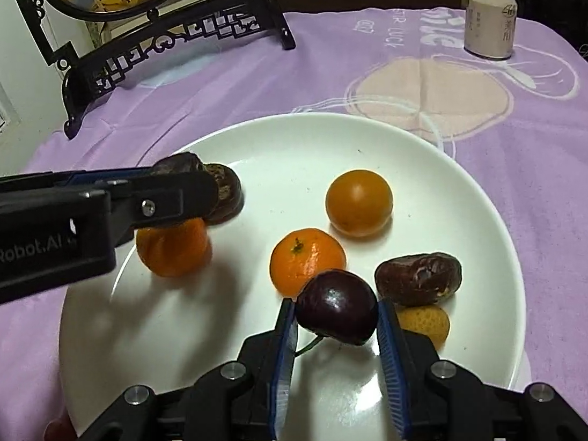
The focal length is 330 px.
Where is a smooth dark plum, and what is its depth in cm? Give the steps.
Position in the image: (337, 308)
Edges: (328, 337), (349, 272)
Size in pixels = √((349 - 328)² + (337 - 272)²) = 68 px
Physical size ≈ 2.5 cm
Depth = focal length × physical size / size in pixels = 330 × 2.5 / 68 = 12.1 cm
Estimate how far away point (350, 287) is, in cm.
11.6
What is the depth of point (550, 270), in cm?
16.2
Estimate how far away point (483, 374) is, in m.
0.12
